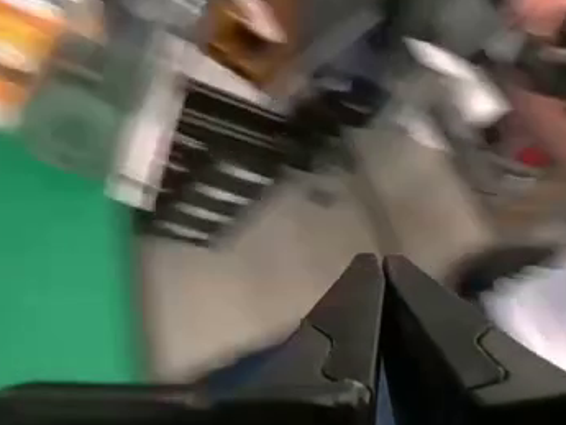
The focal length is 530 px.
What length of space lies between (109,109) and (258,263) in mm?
1292

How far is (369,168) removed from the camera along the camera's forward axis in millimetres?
2552

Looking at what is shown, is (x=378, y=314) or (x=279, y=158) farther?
(x=279, y=158)

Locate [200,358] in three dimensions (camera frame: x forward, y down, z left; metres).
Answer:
(1.370, 0.365, 0.204)

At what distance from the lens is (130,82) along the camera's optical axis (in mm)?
420

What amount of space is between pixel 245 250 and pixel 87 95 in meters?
1.29

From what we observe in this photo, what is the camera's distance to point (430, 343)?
70mm

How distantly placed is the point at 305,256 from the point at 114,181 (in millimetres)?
1424

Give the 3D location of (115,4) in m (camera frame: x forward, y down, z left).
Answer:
(0.376, -0.148, 0.118)

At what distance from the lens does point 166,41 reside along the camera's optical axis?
407 mm

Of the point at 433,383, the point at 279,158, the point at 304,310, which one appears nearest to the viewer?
the point at 433,383

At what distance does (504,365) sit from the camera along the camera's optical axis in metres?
0.06

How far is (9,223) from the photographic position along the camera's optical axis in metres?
0.39

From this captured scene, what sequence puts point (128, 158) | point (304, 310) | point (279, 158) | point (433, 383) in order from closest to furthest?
point (433, 383), point (128, 158), point (279, 158), point (304, 310)

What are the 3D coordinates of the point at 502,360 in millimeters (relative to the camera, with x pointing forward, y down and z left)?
(63, 18, -26)

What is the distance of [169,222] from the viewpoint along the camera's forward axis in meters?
0.68

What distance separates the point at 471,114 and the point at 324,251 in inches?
51.11

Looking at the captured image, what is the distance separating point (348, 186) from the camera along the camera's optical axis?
2334 millimetres

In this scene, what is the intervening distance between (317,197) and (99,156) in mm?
1701

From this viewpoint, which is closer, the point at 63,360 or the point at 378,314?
the point at 378,314

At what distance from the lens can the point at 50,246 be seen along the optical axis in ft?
1.32

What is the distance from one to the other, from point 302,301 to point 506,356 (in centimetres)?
169.1

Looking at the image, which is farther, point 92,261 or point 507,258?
point 507,258
